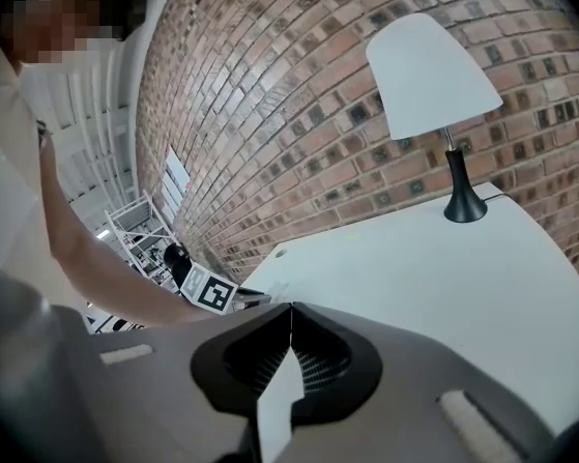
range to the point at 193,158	76.7 cm
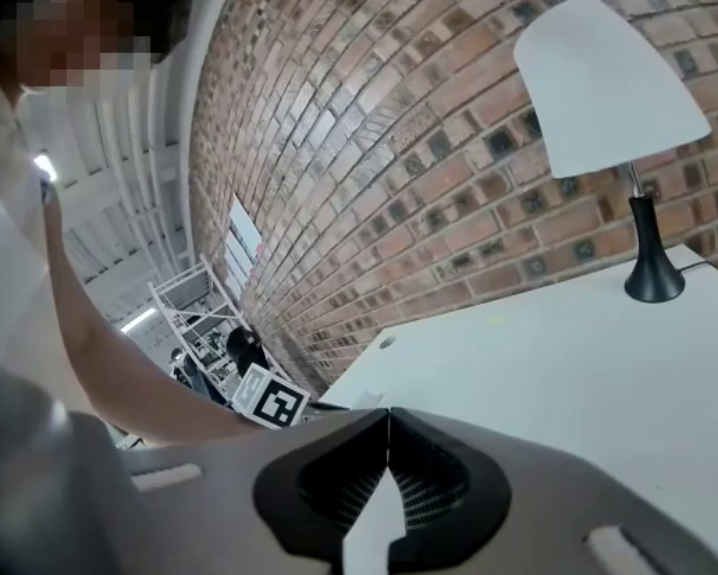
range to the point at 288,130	57.3 cm
